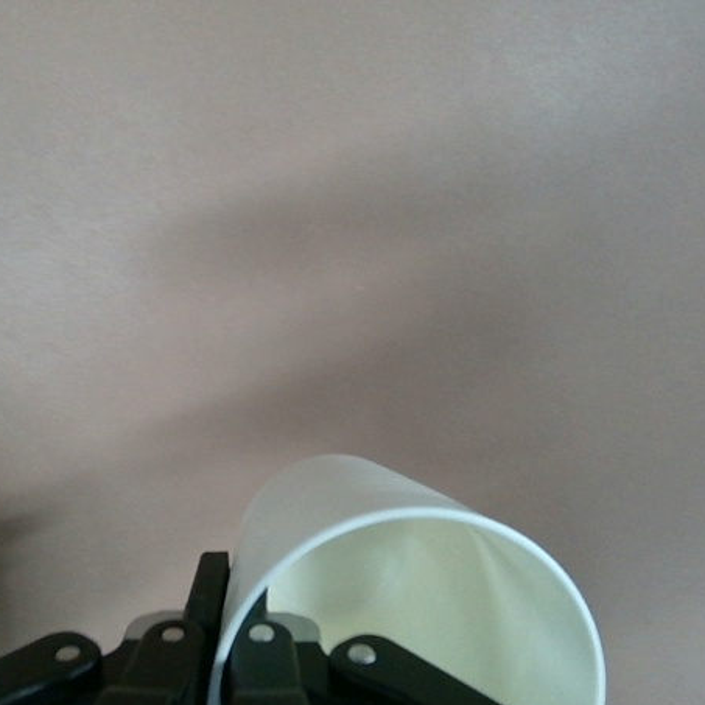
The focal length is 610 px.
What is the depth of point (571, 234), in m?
0.286
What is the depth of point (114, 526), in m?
0.295
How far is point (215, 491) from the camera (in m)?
0.296
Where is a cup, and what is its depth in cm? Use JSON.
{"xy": [355, 548], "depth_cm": 20.4}
